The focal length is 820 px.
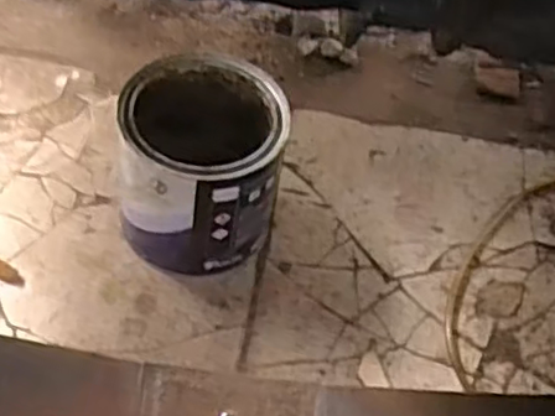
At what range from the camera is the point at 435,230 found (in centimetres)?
82.8

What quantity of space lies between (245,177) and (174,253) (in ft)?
0.37

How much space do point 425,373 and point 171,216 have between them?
0.27 m

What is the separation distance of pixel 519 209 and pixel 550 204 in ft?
0.12

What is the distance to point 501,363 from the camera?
0.77 m

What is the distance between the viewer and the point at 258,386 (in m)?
0.46

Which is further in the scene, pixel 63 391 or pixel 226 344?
pixel 226 344

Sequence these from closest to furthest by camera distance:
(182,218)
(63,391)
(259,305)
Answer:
(63,391)
(182,218)
(259,305)

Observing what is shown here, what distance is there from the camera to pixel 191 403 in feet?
1.45

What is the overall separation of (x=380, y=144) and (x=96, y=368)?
1.695 ft

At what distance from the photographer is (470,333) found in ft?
2.55

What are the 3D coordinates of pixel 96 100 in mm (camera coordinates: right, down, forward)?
(-192, -113, 863)

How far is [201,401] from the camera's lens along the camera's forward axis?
0.44 metres

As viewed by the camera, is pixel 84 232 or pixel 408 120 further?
pixel 408 120

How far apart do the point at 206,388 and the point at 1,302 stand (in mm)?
340

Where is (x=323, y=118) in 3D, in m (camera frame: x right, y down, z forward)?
(0.050, -0.097, 0.898)

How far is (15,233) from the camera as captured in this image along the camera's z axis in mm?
755

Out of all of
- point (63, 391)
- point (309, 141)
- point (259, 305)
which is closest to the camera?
point (63, 391)

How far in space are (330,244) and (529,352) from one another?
21.2 cm

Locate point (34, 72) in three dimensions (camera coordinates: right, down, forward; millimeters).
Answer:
(-260, -145, 869)

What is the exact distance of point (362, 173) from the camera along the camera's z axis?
2.831ft

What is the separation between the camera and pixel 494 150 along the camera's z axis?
895mm
